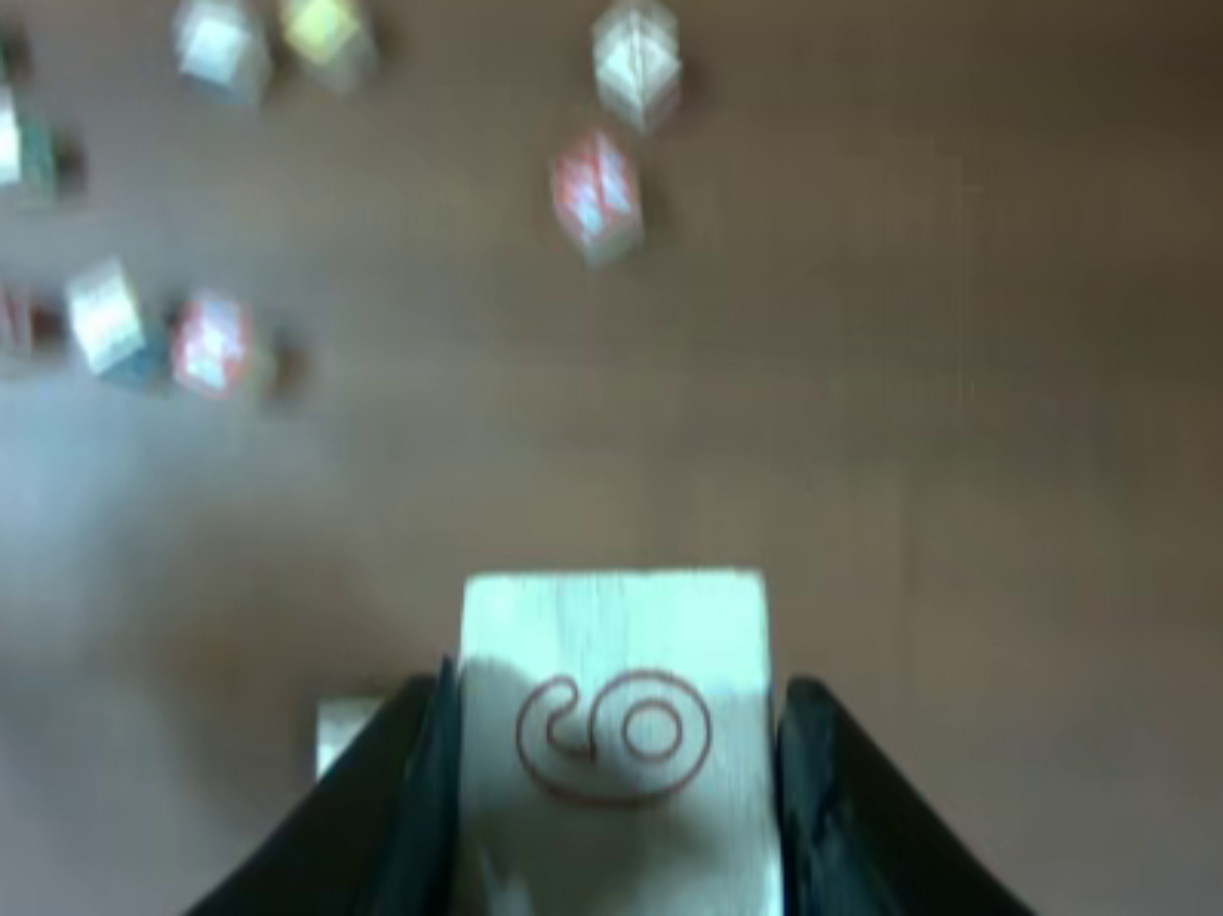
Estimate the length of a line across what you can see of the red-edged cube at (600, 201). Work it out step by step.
True size ≈ 5.4 cm
Edge pixels: (573, 148), (624, 249)
Size in the image = √((624 - 573)² + (249 - 148)²) = 113 px
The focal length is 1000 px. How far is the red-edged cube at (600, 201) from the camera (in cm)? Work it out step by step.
Depth = focal length × true size / size in the image = 1000 × 5.4 / 113 = 47.8 cm
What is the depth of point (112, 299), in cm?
45.6
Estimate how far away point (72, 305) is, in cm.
49.0
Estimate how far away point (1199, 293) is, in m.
0.442
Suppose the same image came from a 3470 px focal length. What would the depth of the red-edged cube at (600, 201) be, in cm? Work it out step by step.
Depth = focal length × true size / size in the image = 3470 × 5.4 / 113 = 165.8 cm
